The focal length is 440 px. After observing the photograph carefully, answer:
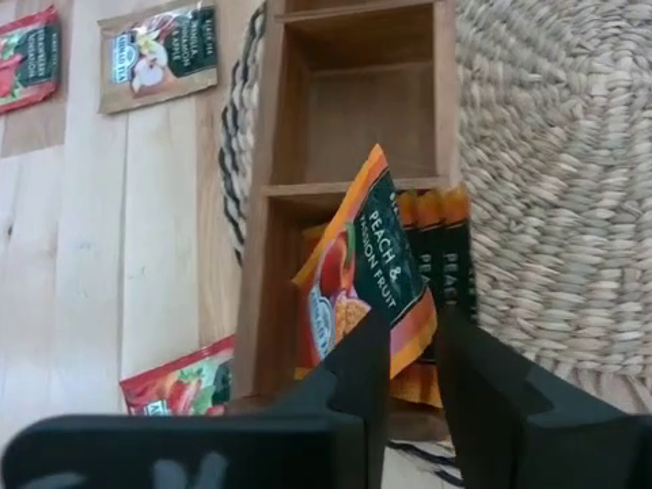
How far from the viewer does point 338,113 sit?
214 millimetres

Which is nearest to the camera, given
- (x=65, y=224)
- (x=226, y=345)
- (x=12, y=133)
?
(x=226, y=345)

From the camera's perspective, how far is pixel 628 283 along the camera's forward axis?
16.9 centimetres

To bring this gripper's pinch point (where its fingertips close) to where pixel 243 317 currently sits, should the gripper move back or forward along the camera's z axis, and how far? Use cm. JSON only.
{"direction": "forward", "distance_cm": 5.3}

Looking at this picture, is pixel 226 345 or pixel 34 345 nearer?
pixel 226 345

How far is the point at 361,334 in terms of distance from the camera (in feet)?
0.29

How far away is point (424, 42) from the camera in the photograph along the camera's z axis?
0.630ft

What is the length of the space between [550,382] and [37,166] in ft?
1.00

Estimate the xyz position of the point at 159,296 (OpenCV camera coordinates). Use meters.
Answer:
(-0.084, 0.027, 0.235)

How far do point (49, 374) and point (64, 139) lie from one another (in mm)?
136

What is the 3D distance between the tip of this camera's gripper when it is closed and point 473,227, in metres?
0.10

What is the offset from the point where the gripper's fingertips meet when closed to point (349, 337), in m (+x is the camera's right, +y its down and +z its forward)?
(-0.016, -0.001, -0.020)

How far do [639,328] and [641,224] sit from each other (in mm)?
43

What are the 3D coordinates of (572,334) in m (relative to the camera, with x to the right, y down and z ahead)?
(0.101, 0.037, 0.171)

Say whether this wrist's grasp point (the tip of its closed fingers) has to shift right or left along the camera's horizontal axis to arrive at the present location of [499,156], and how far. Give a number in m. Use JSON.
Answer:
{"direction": "right", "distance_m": 0.058}

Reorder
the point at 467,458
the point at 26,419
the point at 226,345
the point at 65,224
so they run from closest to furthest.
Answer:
the point at 467,458, the point at 226,345, the point at 26,419, the point at 65,224

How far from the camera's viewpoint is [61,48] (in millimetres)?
299

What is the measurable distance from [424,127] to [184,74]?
5.80 inches

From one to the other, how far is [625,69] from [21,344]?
333mm

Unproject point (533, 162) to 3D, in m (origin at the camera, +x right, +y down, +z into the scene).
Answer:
(0.093, -0.037, 0.191)

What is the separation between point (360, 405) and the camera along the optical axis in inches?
2.45

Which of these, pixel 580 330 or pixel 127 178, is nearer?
pixel 580 330

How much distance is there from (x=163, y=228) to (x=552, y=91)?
0.21 metres

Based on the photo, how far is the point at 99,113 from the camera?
0.905ft

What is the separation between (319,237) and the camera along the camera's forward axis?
0.18m

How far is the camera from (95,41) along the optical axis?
292 millimetres
